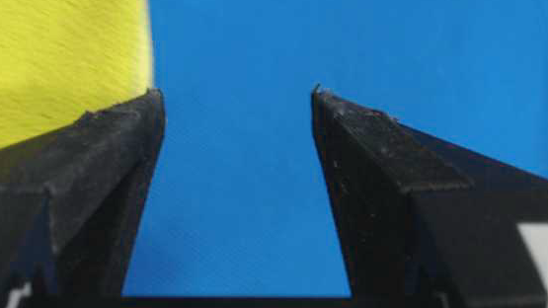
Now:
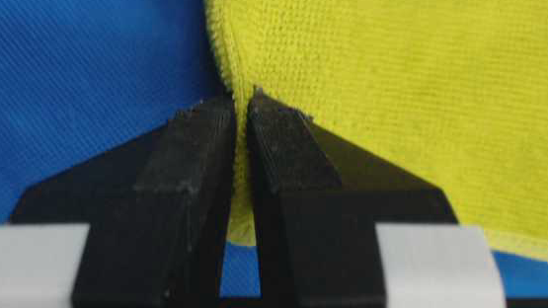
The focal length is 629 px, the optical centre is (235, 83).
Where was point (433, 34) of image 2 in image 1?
out of view
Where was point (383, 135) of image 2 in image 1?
out of view
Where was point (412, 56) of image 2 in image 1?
out of view
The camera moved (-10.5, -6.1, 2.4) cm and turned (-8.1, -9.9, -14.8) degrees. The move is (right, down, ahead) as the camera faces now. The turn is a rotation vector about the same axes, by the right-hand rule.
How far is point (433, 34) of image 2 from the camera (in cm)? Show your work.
Match in image 1: out of view, so can't triangulate
Depth by eye ≈ 18.5 cm
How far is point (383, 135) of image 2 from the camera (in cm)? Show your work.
Match in image 1: out of view, so can't triangulate
Depth by eye ≈ 18.3 cm
